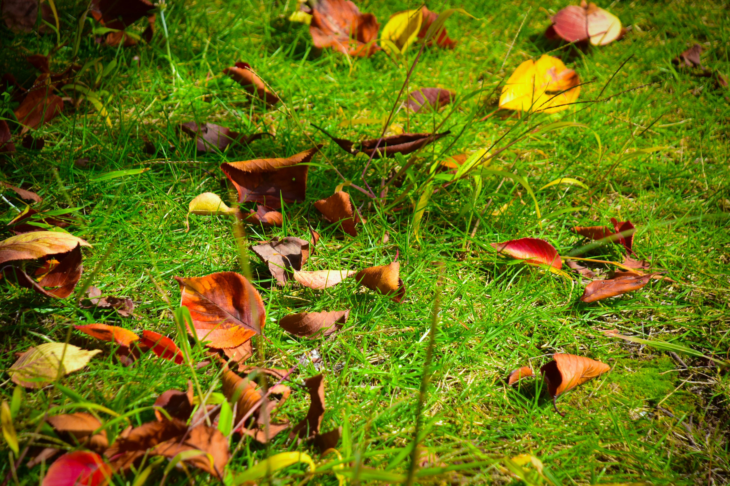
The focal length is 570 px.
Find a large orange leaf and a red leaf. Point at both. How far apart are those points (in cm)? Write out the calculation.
Large orange leaf: at (223, 308), depth ≈ 44.8 cm
Red leaf: at (531, 251), depth ≈ 52.7 cm
Offset across the image ≈ 27.0 cm
Depth offset = 52.7 - 44.8 = 7.9 cm
Distance = sqrt(offset across the image^2 + depth offset^2) = sqrt(27.0^2 + 7.9^2) = 28.1 cm
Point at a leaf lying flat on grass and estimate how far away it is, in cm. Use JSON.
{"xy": [48, 363], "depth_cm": 40.3}
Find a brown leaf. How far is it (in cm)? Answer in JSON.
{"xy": [271, 178], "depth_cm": 54.6}
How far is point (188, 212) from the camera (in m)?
0.537
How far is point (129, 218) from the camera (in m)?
0.535
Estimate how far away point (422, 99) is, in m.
0.682
